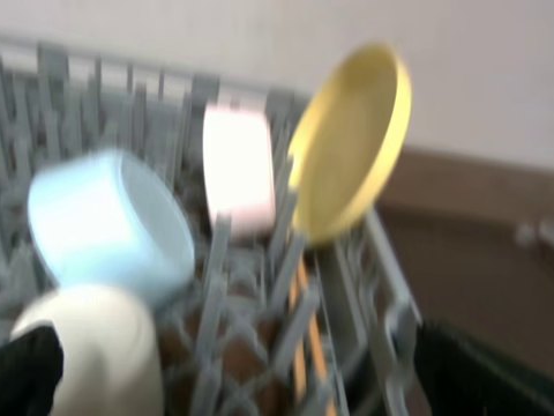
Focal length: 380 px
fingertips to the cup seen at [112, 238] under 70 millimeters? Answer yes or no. no
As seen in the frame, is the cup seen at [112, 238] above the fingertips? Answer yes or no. yes
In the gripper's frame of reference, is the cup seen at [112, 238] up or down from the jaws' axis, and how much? down 28 millimeters
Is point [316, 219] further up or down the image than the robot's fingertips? up
